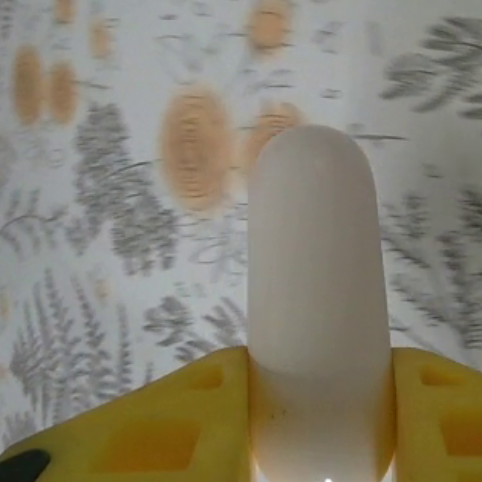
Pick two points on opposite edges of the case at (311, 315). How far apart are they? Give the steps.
Physical span ≈ 2.0 cm
Opposite edges: (248, 318), (386, 313)
Apparent span = sqrt((386 - 248)^2 + (318 - 313)^2) = 138 px
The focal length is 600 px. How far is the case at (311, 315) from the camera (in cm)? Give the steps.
Distance = focal length * physical span / apparent span = 600 * 2.0 / 138 = 8.7 cm
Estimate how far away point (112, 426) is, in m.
0.070
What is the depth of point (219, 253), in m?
0.195
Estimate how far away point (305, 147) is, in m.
0.095
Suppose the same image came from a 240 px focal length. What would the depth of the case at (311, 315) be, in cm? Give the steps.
Distance = focal length * physical span / apparent span = 240 * 2.0 / 138 = 3.5 cm
